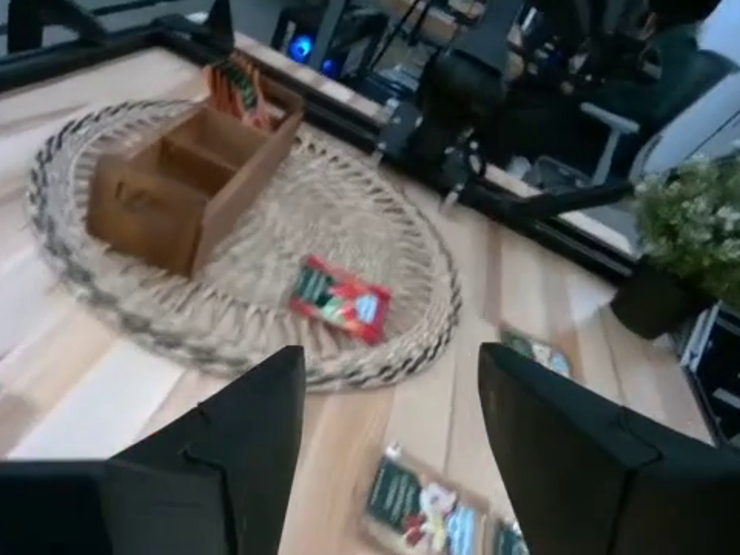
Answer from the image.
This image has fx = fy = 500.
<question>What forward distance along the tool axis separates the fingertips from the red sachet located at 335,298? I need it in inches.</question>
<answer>10.5 inches</answer>
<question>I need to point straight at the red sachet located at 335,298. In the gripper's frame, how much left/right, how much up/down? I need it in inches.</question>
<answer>0.9 inches to the left and 3.5 inches down</answer>
